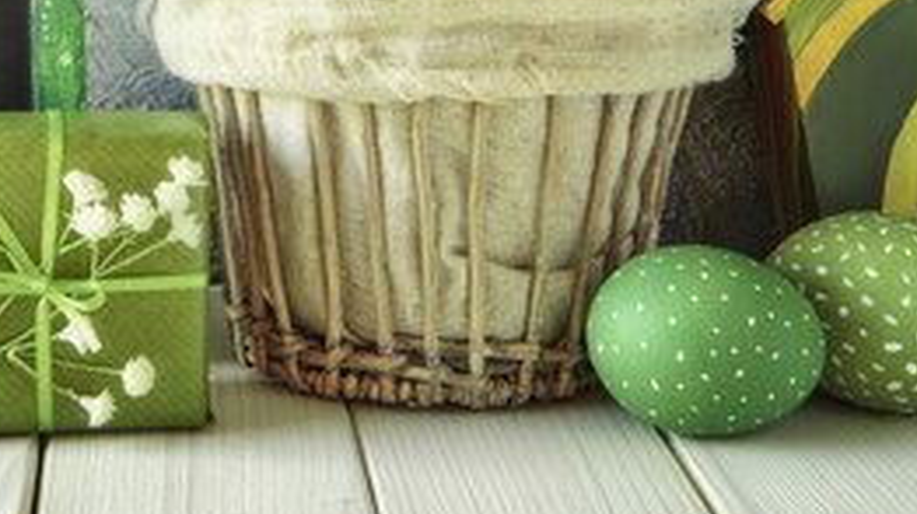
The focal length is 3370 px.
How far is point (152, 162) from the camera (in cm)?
85.8
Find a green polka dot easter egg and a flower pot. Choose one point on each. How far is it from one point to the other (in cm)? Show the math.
Green polka dot easter egg: at (705, 340), depth ≈ 83.5 cm
Flower pot: at (432, 145), depth ≈ 85.9 cm
Offset across the image ≈ 8.0 cm
Depth offset = 85.9 - 83.5 = 2.4 cm
Total distance = √(offset across the image² + depth offset²) = √(8.0² + 2.4²) = 8.4 cm
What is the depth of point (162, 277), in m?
0.854
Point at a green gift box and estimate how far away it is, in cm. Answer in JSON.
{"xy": [50, 274], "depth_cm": 85.1}
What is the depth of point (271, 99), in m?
0.871
